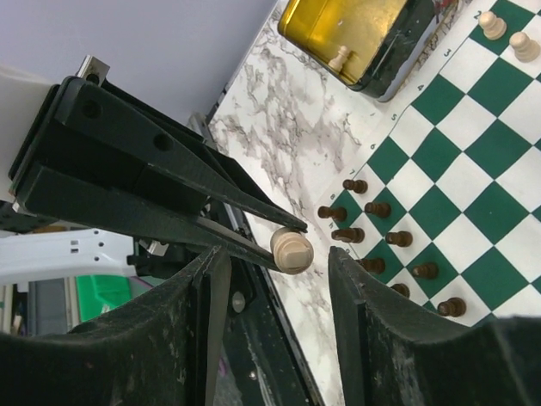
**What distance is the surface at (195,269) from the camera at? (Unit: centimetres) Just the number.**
11.5

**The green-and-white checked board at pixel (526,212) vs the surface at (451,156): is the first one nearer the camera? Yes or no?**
yes

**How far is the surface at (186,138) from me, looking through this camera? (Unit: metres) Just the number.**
0.210

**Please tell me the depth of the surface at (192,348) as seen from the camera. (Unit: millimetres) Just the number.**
92

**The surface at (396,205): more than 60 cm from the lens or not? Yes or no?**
no

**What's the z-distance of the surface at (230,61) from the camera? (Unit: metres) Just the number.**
0.667

